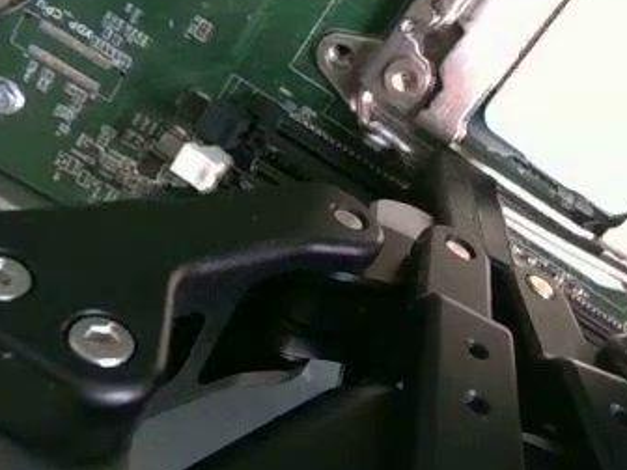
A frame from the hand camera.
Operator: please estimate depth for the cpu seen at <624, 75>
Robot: Approximately 13.8 cm.
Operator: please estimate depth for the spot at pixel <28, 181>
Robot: Approximately 17.0 cm.
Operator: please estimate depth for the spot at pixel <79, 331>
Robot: Approximately 7.3 cm.
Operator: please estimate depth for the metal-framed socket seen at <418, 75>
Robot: Approximately 14.3 cm.
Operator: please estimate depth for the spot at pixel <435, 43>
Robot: Approximately 14.1 cm.
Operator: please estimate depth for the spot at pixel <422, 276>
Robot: Approximately 10.6 cm.
